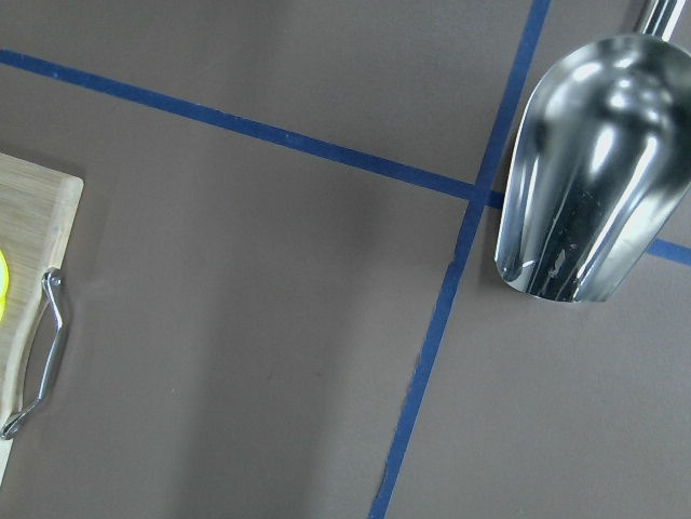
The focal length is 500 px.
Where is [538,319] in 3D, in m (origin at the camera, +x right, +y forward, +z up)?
(0.119, 0.312, -0.038)

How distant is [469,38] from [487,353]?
19.6 centimetres

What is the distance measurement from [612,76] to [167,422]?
34.4 centimetres

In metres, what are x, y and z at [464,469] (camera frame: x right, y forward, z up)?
(0.075, 0.318, -0.135)

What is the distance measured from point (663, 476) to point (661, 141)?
0.204m

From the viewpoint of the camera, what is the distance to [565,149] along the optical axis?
0.942 ft

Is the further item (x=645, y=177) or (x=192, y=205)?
(x=192, y=205)

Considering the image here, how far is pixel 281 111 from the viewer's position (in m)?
0.320

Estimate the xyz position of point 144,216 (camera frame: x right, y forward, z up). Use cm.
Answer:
(-13.4, 32.9, 2.7)

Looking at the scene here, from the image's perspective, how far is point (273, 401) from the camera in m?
0.327

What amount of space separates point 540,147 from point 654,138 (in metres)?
0.061

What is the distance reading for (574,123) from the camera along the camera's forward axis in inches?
11.18

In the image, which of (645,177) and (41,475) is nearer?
(645,177)

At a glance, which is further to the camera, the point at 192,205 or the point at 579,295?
the point at 192,205

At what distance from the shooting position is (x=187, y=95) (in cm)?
32.4

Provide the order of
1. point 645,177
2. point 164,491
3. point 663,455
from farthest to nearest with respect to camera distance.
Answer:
point 164,491 > point 663,455 > point 645,177

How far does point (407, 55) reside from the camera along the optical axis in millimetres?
313

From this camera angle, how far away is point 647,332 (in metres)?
0.307

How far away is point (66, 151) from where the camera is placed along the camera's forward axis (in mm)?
332

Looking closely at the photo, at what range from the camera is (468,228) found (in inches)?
12.33

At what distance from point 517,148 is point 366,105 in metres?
0.096

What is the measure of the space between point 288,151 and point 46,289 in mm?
181

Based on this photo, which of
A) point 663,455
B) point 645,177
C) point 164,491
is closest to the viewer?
point 645,177
